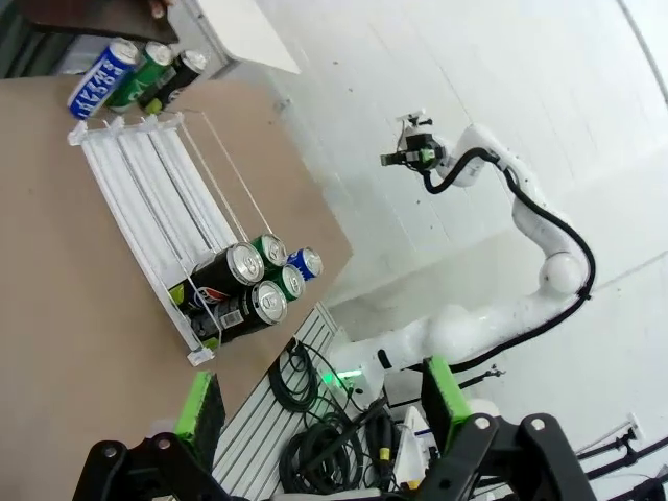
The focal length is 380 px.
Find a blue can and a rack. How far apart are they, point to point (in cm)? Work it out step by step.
Blue can: at (307, 260), depth ≈ 58.8 cm
Rack: at (172, 223), depth ≈ 55.1 cm
Gap in the image plane ≈ 21.6 cm
Depth gap = 58.8 - 55.1 = 3.7 cm
Total distance = sqrt(gap in the image plane^2 + depth gap^2) = sqrt(21.6^2 + 3.7^2) = 21.9 cm
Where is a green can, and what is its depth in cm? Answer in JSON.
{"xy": [288, 279], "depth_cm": 52.4}
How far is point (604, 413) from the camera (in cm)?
199.8
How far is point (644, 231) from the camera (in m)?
1.615
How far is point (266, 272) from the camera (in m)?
0.517
